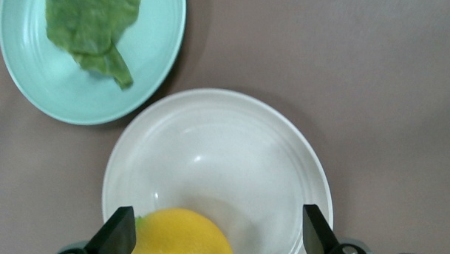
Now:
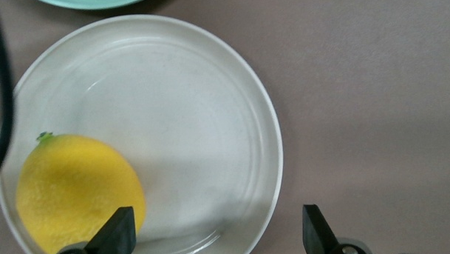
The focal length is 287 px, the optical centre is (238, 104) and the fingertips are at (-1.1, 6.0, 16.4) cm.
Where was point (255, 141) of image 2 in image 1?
[293, 154]
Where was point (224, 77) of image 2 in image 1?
[245, 115]
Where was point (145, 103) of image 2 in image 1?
[195, 162]
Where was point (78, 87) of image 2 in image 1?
[143, 171]
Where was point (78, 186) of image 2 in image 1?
[172, 250]
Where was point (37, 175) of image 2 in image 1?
[142, 253]
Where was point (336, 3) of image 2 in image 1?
[307, 8]
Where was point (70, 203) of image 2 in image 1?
out of view
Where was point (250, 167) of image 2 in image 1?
[299, 178]
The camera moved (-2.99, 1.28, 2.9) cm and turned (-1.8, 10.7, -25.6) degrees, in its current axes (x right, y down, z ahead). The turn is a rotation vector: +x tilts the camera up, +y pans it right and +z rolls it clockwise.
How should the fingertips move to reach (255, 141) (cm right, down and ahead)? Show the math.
Match in image 1: (293, 154)
Lens distortion: small
Without the rotation = (293, 154) rotated by (1.8, -10.7, 25.6) degrees = (216, 151)
Shift in x = 216 - 255 = -39 px
Pixels from centre = 216 - 238 = -22 px
Depth = (focal length * move right - pixels from centre * move ahead) / shift = (287 * (-2.99) - (-22) * 2.9) / (-39) = (-858.13 - (-63.8)) / (-39) = -794.33 / (-39) = 20.4 cm
Right of the camera = (x - centre x) * depth / focal length = (255 - 238) * 20.4 / 287 = 1.2 cm
Down from the camera = (y - centre y) * depth / focal length = (141 - 104) * 20.4 / 287 = 2.6 cm
From the fingertips = (right, down, depth) - fingertips = (1.2, 2.6, 20.4) - (-1.1, 6.0, 16.4) = (2.3, -3.4, 4.0) cm
Would closing now pinch that exact spot? no
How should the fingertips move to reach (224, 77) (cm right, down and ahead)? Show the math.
Match in image 1: (245, 115)
Lens distortion: small
Without the rotation = (245, 115) rotated by (1.8, -10.7, 25.6) degrees = (189, 96)
Shift in x = 189 - 224 = -35 px
Pixels from centre = 189 - 238 = -49 px
Depth = (focal length * move right - pixels from centre * move ahead) / shift = (287 * (-2.99) - (-49) * 2.9) / (-35) = (-858.13 - (-142.1)) / (-35) = -716.03 / (-35) = 20.5 cm
Right of the camera = (x - centre x) * depth / focal length = (224 - 238) * 20.5 / 287 = -1.0 cm
Down from the camera = (y - centre y) * depth / focal length = (77 - 104) * 20.5 / 287 = -1.9 cm
From the fingertips = (right, down, depth) - fingertips = (-1.0, -1.9, 20.5) - (-1.1, 6.0, 16.4) = (0.1, -7.9, 4.1) cm
Would closing now pinch that exact spot? no
